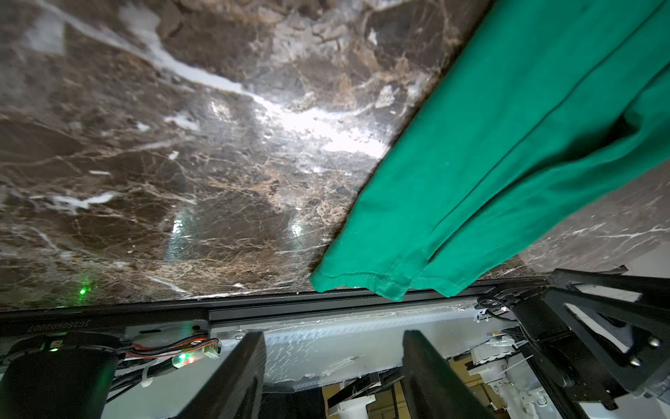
<question>what in-plane offset gets the end effector aligned with the green cloth at (541, 124) in the wrist cam view
Report lengths in mm. Answer in JSON. Positive means right and up.</question>
<answer>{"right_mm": 128, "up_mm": 67}</answer>
<question>If the hand keeps moving straight where it points, how far until the fingertips are level with the green cloth at (541, 124) (mm)? Answer in JSON.</question>
<answer>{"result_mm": 88}</answer>
